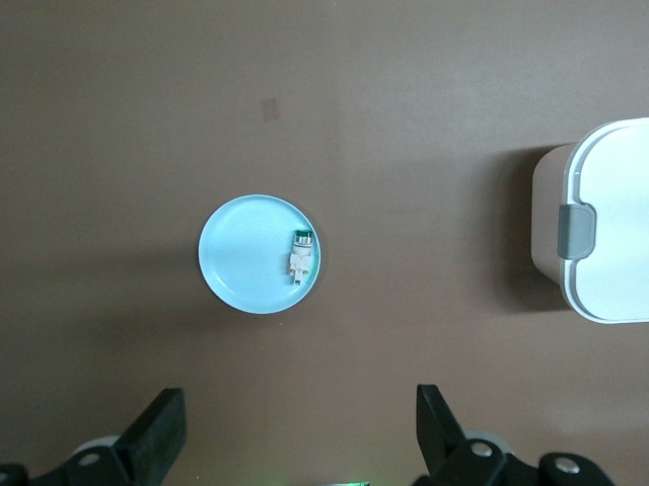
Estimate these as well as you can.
the component at pixel x=301, y=256 depth ... 57.8 centimetres
camera range to the box at pixel x=609, y=233 ... 44.4 centimetres
the spot at pixel x=465, y=158 distance from lens ... 58.1 centimetres
farther object (the spot at pixel x=601, y=351 | the spot at pixel x=306, y=49) ... The spot at pixel x=601, y=351
